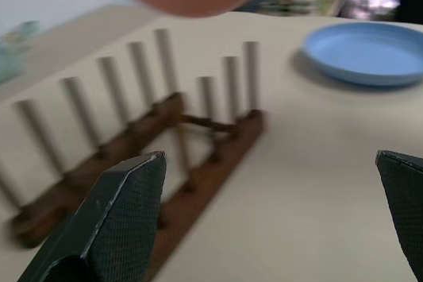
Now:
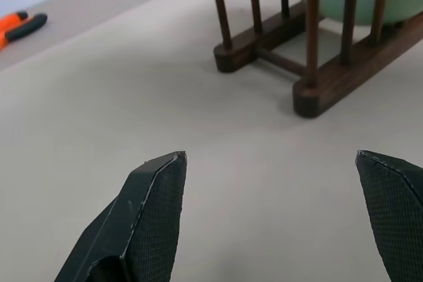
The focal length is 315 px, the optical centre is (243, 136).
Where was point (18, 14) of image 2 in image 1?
out of view
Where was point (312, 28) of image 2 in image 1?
hidden
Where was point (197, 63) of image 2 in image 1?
out of view
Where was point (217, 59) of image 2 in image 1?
[15, 228]
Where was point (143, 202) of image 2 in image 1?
on the gripper
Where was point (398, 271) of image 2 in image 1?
on the gripper
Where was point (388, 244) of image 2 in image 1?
on the gripper
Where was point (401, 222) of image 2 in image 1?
on the gripper
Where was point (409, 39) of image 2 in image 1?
[230, 173]
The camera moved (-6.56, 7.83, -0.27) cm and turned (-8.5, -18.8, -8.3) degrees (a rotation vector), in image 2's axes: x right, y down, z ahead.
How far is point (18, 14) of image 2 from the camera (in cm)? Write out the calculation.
Same point in image 1: out of view, so can't triangulate
Depth by eye ≈ 43.4 cm
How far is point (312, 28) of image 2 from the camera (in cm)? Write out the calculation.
Same point in image 1: hidden, so can't triangulate
Depth by eye ≈ 18.9 cm
